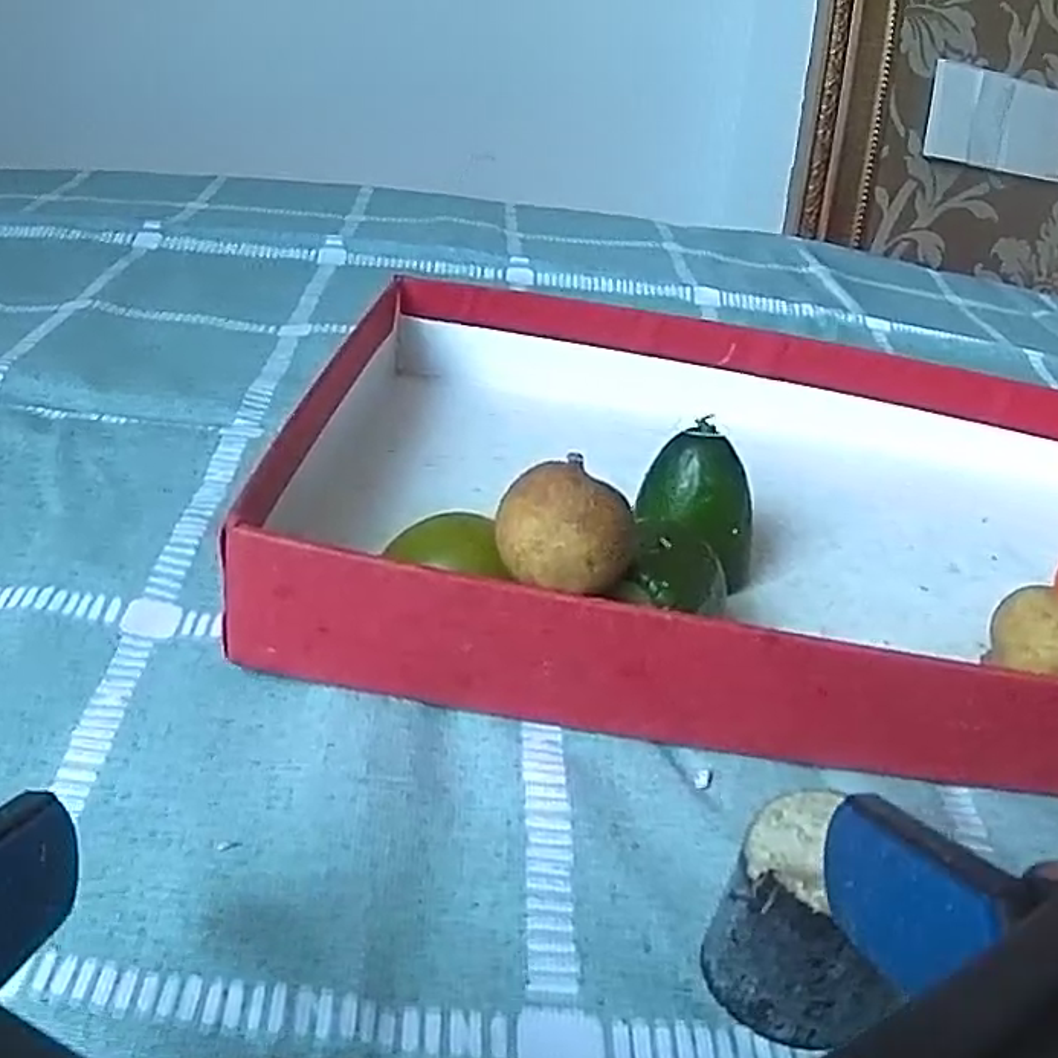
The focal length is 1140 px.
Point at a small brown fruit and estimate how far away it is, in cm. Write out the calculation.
Position in the image: (565, 533)
Opposite edges: (495, 525), (634, 525)
Apparent size = 634 - 495 = 139 px
True size ≈ 2.6 cm
Distance from the camera = focal length * true size / apparent size = 1140 * 2.6 / 139 = 21.3 cm
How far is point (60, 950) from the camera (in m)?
0.165
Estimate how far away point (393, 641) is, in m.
0.224
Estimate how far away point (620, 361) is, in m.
0.380
